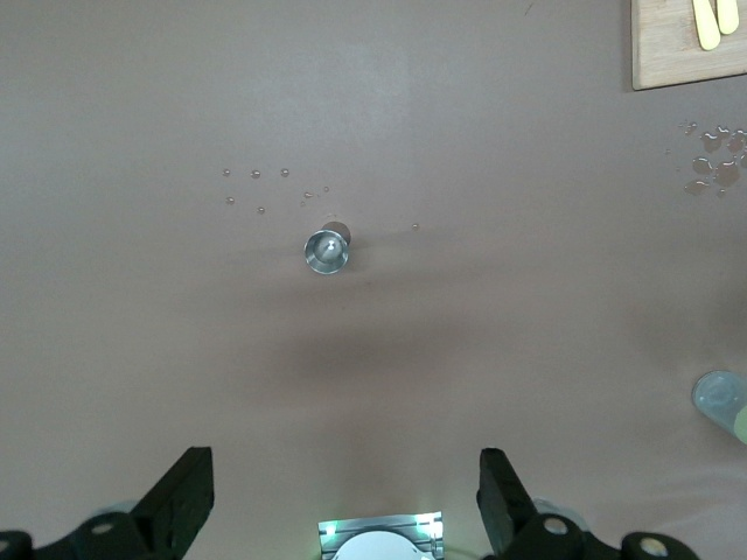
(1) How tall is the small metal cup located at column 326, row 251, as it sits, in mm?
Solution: about 108 mm
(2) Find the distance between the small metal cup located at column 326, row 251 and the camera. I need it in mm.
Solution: about 501 mm
